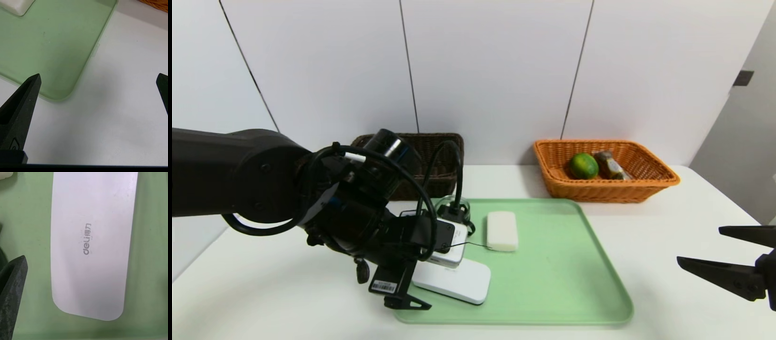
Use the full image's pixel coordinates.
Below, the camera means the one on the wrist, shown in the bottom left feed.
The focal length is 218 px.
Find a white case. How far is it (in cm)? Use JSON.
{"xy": [92, 237], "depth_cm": 15.4}
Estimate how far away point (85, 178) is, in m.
0.149
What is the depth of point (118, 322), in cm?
19.9
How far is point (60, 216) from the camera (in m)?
0.158
